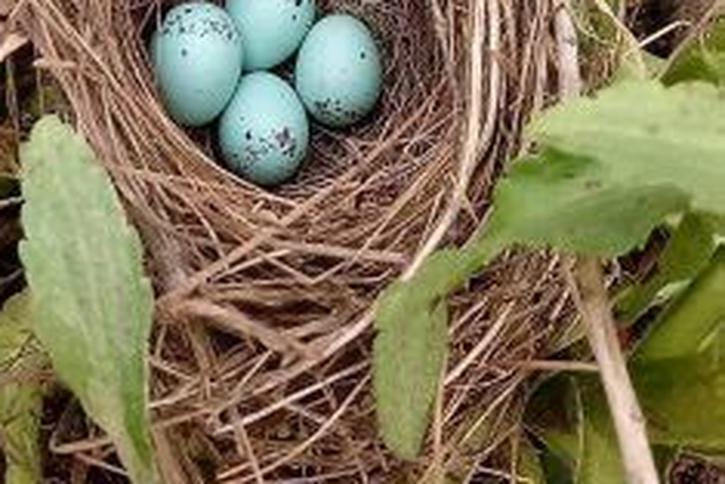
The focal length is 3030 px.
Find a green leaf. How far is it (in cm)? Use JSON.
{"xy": [87, 288], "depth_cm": 48.7}
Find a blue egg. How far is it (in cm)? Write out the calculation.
Location: (195, 63)
Edge pixels: (192, 124), (198, 4)
Apparent size = √((198 - 192)² + (124 - 4)²) = 120 px
Real size ≈ 2.3 cm
Depth = focal length × real size / apparent size = 3030 × 2.3 / 120 = 58.1 cm
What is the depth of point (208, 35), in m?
0.590
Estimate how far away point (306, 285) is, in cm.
53.5
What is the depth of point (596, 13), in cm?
56.1
